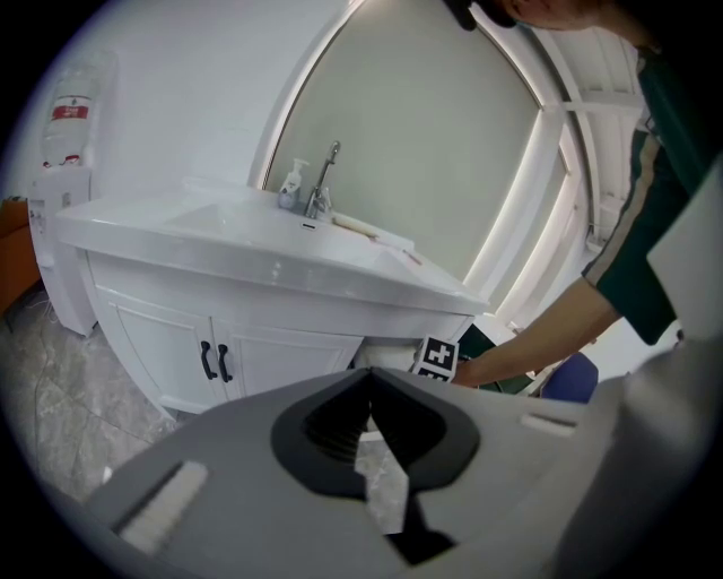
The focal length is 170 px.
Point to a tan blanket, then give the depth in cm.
I don't see any tan blanket in this image.

